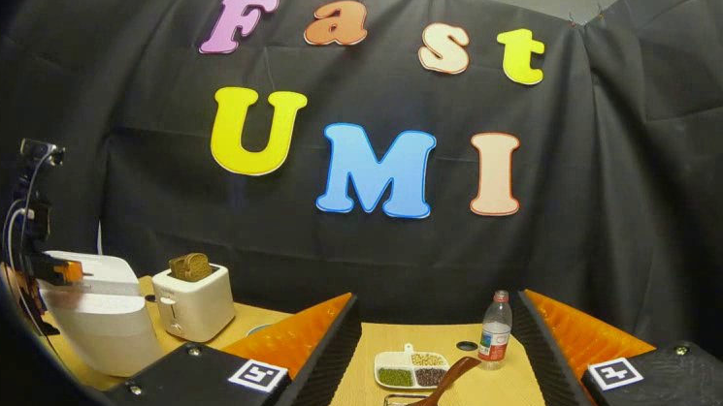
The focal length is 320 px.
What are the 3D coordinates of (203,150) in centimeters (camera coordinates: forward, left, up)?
(97.9, 56.6, 18.0)

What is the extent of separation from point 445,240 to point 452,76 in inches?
25.25

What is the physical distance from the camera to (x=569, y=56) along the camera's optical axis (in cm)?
94.2

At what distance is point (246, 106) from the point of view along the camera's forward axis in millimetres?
980

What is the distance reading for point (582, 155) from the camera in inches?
32.88

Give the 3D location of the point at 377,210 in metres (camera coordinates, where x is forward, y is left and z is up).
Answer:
(0.957, -0.050, -0.027)

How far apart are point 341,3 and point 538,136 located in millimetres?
969

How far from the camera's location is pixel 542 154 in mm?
901

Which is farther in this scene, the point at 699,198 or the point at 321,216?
the point at 321,216

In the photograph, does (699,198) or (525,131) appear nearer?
(699,198)

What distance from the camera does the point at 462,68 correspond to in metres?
0.969

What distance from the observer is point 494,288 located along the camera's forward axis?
2.946 feet

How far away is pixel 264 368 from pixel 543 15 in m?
1.615

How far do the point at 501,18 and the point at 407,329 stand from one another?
1372mm

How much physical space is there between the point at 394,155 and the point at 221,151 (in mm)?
588

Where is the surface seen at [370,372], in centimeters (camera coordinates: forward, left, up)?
(56.9, 0.8, -40.6)

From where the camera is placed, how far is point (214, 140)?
97.4cm

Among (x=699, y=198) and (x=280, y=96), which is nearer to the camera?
(x=699, y=198)

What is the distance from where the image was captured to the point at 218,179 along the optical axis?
989mm

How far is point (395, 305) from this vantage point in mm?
938

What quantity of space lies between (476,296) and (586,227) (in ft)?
1.433
